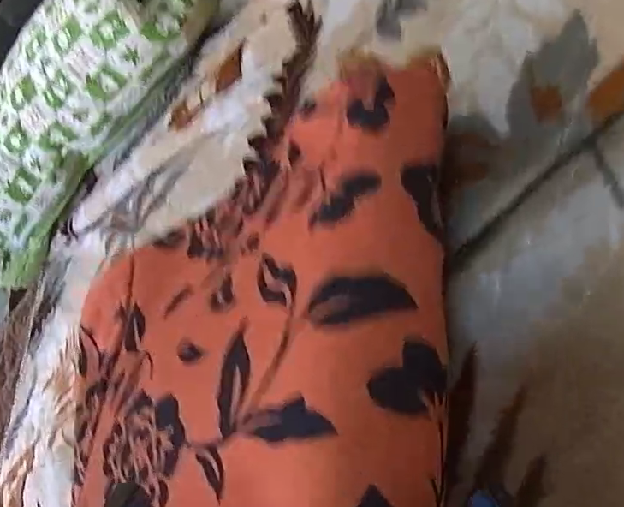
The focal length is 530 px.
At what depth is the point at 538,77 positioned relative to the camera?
206 mm

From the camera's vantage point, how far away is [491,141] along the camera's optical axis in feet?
0.689

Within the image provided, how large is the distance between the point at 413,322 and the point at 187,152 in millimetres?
376

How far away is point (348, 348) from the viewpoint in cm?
13.8

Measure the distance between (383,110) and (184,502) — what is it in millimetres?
156

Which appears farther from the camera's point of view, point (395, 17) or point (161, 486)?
point (395, 17)

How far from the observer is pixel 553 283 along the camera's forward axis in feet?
0.524

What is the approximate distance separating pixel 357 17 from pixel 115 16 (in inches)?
10.80

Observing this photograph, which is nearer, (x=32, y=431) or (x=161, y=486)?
(x=161, y=486)

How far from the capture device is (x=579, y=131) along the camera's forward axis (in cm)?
17.1

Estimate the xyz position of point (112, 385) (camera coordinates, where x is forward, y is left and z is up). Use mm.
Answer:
(255, 104, -66)

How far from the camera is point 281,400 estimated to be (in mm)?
145

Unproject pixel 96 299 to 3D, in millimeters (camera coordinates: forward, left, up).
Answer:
(301, 130, -24)

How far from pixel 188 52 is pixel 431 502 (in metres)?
0.535

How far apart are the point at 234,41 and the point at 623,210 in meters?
0.448

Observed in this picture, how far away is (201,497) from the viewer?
16.0 cm

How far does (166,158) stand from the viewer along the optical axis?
46.9 centimetres

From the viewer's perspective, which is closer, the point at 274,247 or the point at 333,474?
the point at 333,474

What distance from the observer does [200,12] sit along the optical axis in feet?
1.659

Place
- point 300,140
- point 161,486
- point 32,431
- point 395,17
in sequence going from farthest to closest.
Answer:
point 32,431 → point 395,17 → point 300,140 → point 161,486

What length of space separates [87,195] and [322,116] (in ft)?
1.733

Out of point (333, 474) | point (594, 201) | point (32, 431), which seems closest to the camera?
point (333, 474)

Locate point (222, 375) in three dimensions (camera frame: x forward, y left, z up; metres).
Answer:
(0.176, 0.031, -0.041)
